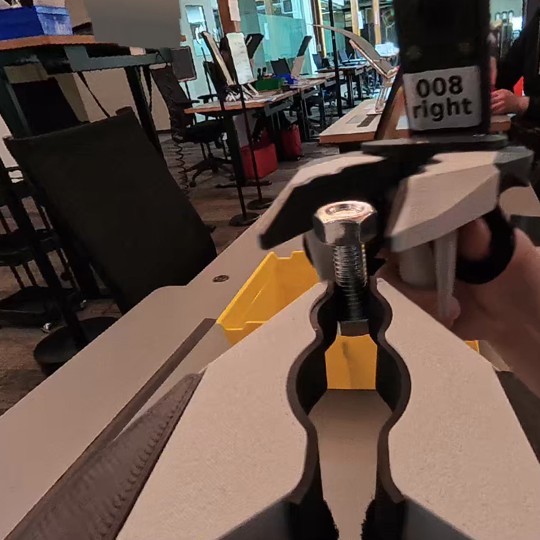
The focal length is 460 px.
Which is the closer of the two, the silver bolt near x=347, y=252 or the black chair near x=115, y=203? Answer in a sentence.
It looks like the silver bolt is nearer.
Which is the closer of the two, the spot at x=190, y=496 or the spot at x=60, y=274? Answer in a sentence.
It looks like the spot at x=190, y=496 is nearer.
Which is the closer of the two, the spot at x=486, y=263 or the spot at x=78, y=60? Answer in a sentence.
It looks like the spot at x=486, y=263 is nearer.
